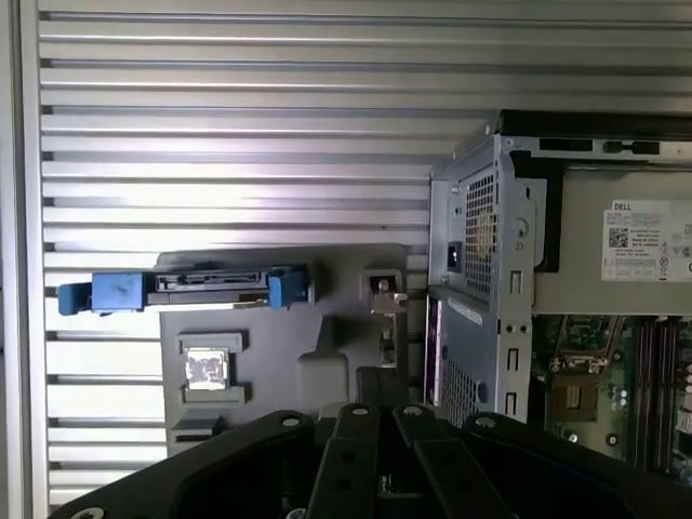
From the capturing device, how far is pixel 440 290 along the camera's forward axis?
1.096ft

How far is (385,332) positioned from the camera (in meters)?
0.333

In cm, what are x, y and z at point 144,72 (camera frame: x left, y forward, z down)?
(17.6, 36.7, -16.6)

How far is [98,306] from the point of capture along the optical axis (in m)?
0.217

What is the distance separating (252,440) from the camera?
0.330 ft

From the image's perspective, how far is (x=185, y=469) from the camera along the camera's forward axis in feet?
0.291

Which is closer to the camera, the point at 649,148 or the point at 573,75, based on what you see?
the point at 649,148

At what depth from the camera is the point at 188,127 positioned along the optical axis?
0.370 metres

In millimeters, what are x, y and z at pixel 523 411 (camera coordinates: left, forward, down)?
(-88, 210, 73)

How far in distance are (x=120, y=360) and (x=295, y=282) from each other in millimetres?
209

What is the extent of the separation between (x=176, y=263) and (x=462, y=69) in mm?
300

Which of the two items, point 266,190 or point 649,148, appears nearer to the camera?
point 649,148

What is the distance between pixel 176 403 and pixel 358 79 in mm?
324

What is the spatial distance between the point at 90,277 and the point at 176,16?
240mm

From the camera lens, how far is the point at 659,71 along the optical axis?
1.212ft

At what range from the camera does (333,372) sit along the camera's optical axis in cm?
23.5

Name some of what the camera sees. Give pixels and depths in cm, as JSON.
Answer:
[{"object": "ram", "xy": [435, 346], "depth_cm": 33.1}]
